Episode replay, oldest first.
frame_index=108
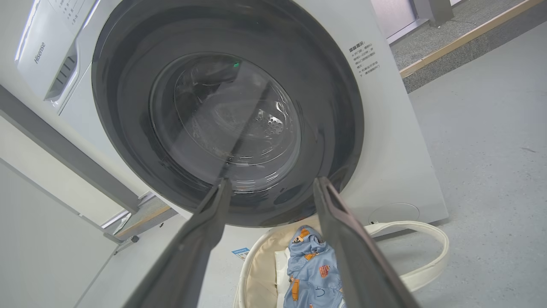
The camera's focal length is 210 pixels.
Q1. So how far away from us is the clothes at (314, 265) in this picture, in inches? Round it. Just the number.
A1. 15

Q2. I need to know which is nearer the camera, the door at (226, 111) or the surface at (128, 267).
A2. door at (226, 111)

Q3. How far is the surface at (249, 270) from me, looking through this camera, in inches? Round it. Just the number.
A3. 19

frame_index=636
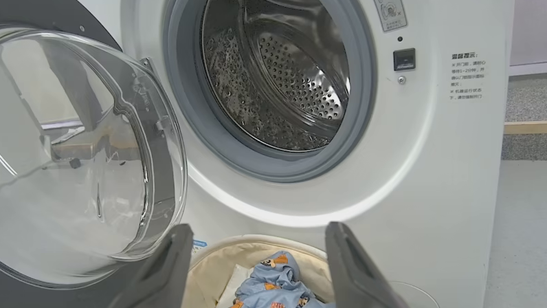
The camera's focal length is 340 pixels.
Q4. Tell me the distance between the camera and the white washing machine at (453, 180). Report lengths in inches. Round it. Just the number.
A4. 15

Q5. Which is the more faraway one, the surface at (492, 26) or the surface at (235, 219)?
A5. surface at (235, 219)

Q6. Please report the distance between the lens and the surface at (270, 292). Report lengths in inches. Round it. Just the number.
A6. 18

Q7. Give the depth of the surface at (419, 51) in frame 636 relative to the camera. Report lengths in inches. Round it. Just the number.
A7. 14

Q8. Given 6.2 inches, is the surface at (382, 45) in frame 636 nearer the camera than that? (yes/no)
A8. No.

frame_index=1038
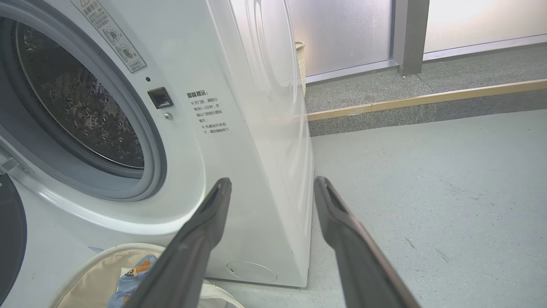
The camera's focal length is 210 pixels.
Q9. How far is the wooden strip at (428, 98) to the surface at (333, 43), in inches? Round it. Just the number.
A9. 18

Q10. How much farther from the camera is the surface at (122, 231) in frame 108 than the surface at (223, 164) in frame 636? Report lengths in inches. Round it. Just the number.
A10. 43

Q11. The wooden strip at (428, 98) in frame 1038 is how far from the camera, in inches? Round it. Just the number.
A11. 29

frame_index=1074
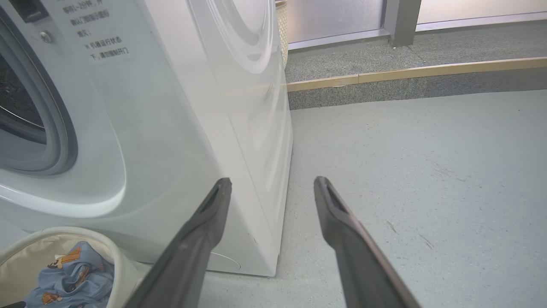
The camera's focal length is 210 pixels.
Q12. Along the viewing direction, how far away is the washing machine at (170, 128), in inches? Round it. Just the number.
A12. 6

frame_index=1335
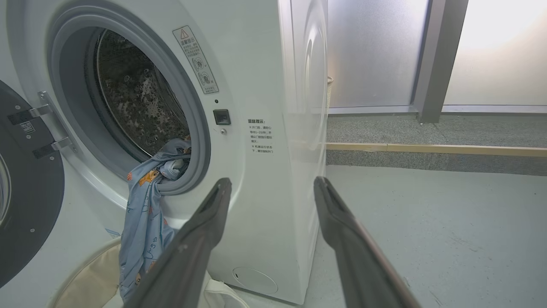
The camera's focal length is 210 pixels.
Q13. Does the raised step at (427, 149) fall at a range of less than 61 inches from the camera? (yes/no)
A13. Yes.

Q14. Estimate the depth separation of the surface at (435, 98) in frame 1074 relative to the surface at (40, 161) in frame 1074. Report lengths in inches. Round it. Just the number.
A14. 18

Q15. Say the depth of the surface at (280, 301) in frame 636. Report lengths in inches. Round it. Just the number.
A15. 17

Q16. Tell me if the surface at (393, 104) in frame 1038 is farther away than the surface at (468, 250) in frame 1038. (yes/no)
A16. Yes.

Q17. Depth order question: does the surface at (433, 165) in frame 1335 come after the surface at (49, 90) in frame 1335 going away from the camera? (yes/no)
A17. Yes.

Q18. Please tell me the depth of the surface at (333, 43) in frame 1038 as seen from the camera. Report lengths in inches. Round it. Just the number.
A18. 37

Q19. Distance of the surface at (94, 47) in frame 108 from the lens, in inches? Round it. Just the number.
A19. 13

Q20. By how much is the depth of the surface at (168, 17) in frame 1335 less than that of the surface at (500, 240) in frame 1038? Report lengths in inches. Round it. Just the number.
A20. 7

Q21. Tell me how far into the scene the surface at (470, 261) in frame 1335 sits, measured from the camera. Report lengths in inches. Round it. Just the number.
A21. 20

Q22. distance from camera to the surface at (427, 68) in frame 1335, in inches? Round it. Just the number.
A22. 34

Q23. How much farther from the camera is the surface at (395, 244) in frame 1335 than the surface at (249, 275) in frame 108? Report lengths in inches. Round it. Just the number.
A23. 4

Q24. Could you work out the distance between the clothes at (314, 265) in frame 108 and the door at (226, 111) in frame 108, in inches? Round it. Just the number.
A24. 13

